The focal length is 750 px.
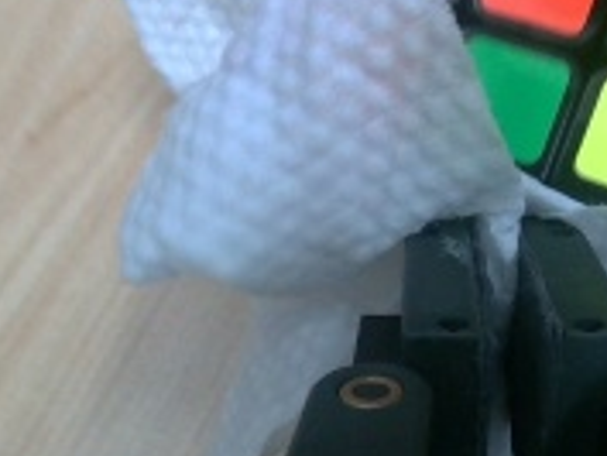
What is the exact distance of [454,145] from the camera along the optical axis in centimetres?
7.6

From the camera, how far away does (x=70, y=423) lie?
16.0 centimetres

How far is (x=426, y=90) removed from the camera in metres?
0.074

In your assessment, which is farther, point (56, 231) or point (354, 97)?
point (56, 231)

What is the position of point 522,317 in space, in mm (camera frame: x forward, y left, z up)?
(71, -22, -9)

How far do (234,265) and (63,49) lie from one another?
0.121m

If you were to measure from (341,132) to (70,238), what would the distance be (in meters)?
0.110

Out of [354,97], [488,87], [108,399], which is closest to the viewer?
[354,97]

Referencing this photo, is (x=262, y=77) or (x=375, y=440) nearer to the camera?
(x=375, y=440)

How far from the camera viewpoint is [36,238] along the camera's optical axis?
0.566 ft

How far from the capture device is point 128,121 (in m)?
0.174

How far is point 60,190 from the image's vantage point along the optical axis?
174mm

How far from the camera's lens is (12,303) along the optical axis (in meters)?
0.170

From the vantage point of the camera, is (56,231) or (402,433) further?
(56,231)

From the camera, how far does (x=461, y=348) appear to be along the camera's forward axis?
5.9 cm

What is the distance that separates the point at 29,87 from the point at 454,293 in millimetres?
143

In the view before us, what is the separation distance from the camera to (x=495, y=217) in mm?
82

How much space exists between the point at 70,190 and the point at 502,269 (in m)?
0.119

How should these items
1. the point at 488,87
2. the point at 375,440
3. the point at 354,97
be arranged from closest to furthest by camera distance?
the point at 375,440 < the point at 354,97 < the point at 488,87

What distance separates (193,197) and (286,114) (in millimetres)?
13

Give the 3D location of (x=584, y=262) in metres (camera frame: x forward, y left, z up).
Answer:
(0.070, -0.028, -0.003)

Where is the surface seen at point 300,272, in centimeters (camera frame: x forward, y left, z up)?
(8.4, 0.0, -0.5)
